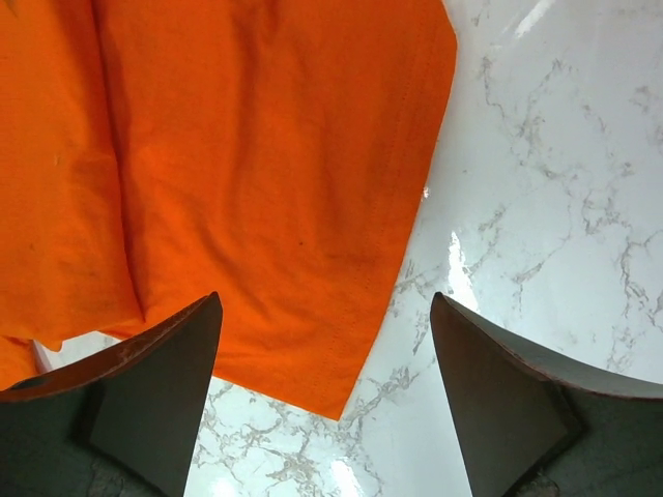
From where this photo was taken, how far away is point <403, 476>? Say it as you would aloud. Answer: Ten inches
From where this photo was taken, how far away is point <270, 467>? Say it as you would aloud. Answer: Ten inches
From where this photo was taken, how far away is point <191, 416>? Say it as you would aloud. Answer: Five inches
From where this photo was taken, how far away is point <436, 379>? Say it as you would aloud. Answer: Nine inches
